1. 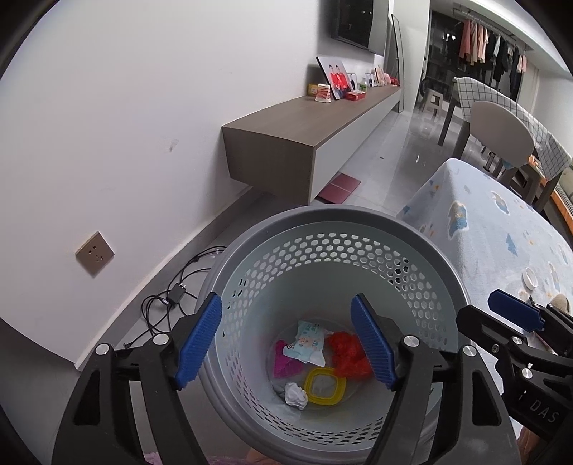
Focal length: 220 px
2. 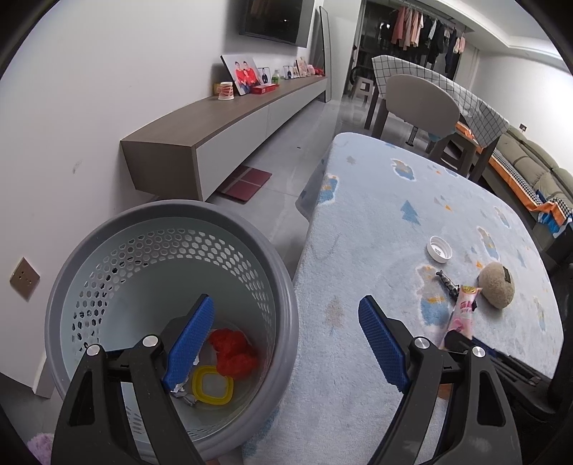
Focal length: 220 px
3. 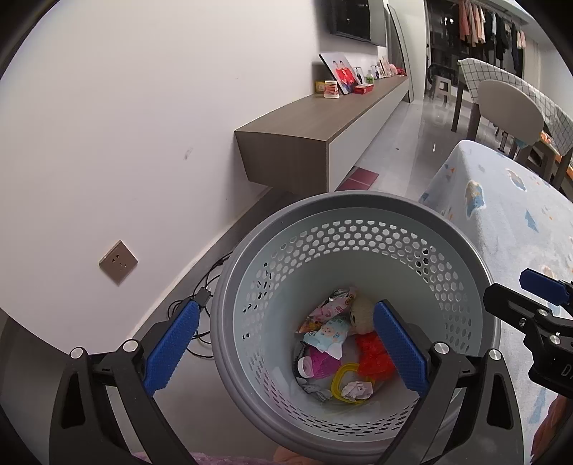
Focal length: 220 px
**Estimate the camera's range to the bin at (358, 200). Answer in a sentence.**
The distance from the camera to the bin at (358, 200) comes out to 24 centimetres.

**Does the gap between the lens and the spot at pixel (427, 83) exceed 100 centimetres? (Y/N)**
Y

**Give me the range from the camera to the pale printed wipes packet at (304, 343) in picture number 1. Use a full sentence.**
Relative to the camera, the pale printed wipes packet at (304, 343) in picture number 1 sits at a depth of 32 centimetres.

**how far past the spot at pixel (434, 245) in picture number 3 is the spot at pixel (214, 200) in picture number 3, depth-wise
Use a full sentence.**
Measured from the camera, the spot at pixel (214, 200) in picture number 3 sits behind the spot at pixel (434, 245) in picture number 3 by 46 centimetres.

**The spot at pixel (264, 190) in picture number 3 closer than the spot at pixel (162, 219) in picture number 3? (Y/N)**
N

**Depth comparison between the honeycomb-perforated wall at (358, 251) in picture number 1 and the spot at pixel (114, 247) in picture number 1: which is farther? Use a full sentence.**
Comparing the honeycomb-perforated wall at (358, 251) in picture number 1 with the spot at pixel (114, 247) in picture number 1, the object at greater depth is the spot at pixel (114, 247) in picture number 1.

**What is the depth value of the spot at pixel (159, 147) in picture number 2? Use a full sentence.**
The range from the camera to the spot at pixel (159, 147) in picture number 2 is 49 centimetres.

